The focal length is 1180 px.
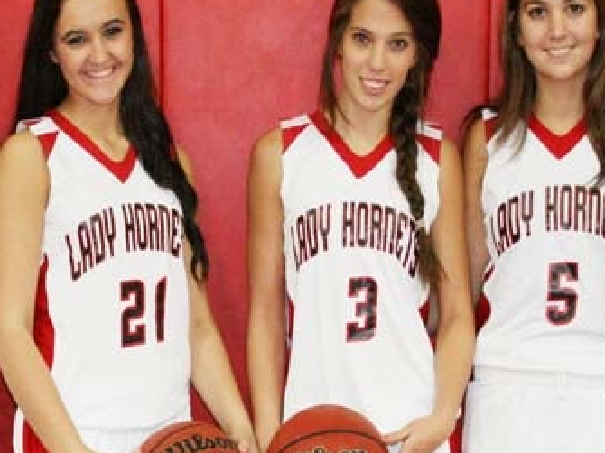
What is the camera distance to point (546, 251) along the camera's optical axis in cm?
212

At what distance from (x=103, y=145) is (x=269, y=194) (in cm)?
33

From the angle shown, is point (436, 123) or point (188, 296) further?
point (436, 123)

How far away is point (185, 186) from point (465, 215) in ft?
1.74

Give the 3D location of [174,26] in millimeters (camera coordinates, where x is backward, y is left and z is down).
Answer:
(-2501, 272, -425)

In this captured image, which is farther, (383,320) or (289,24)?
(289,24)

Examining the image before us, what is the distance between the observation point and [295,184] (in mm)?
2177

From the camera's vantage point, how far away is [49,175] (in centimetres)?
199

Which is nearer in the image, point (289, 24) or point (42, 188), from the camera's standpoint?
point (42, 188)

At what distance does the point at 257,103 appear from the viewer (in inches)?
99.6

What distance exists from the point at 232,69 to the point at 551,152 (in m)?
0.72

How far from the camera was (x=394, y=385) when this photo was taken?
2.10 m

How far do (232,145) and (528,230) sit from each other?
0.71 metres

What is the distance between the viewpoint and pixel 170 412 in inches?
79.5

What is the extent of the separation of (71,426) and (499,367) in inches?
30.3

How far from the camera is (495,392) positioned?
2.12 m

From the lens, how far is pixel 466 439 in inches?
84.9

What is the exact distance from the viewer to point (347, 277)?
212 cm

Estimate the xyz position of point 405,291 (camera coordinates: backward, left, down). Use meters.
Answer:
(-2.14, -0.19, 0.12)

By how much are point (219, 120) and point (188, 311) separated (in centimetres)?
57

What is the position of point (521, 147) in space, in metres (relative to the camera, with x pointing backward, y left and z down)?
(-2.18, -0.40, -0.15)
